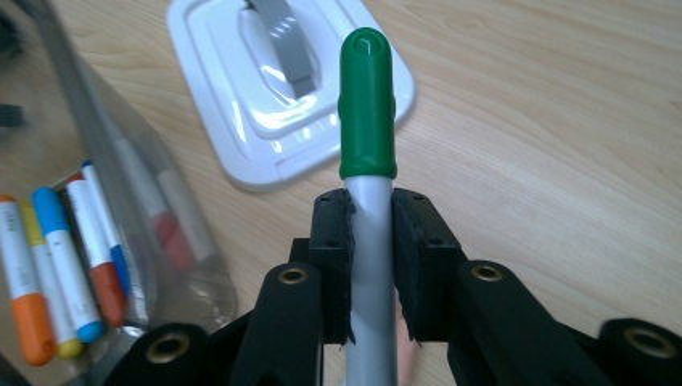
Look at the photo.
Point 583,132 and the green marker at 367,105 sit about 23 cm from each other.
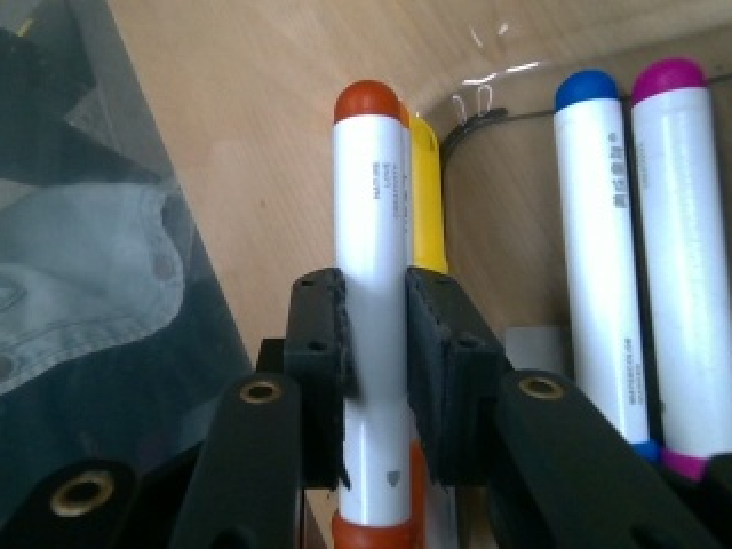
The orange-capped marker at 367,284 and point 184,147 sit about 14 cm from each other.
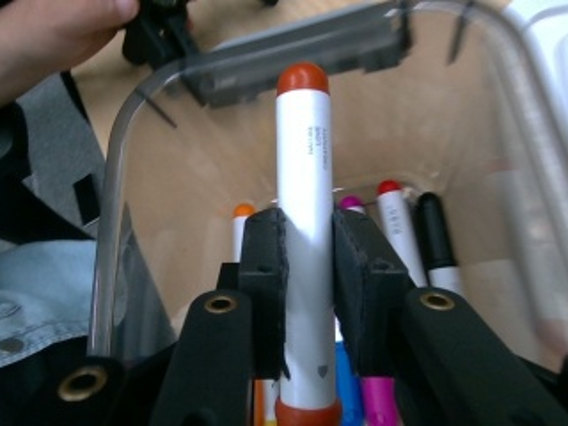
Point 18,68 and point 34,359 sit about 22 cm from each other.
